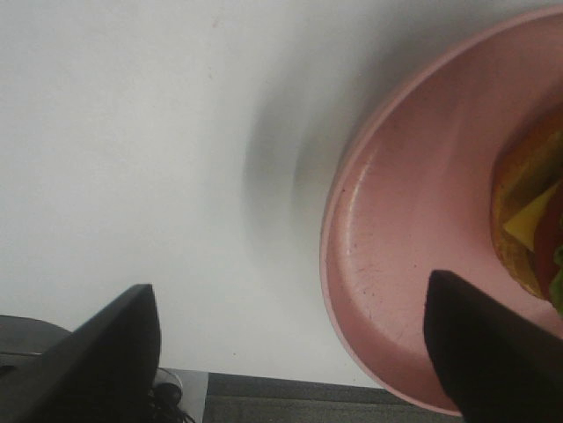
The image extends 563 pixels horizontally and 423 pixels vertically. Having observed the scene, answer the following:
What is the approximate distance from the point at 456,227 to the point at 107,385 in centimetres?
18.0

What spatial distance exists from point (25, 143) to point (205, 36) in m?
0.093

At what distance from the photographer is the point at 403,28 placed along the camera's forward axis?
0.192 meters

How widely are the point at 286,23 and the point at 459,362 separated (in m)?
0.146

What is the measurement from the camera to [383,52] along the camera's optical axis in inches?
7.68

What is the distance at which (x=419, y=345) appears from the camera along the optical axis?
0.247 metres

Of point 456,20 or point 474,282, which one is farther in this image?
point 474,282

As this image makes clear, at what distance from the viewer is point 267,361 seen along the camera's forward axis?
246 mm

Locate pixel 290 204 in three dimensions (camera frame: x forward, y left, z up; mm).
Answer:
(215, -4, -5)

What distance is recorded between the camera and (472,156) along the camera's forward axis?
0.211 m

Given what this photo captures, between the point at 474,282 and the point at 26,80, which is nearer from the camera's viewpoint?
the point at 26,80

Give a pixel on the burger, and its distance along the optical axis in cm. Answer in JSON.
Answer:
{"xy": [531, 220], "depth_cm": 19.9}

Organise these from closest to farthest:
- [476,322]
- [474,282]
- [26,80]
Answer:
[476,322] < [26,80] < [474,282]

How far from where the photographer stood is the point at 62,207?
0.209 meters

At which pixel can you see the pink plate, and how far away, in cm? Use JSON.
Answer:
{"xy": [397, 247], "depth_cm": 22.7}

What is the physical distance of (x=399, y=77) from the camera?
0.200 m

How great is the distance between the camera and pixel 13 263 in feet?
0.715

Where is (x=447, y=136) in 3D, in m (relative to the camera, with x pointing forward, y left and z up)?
(0.204, -0.077, 0.027)
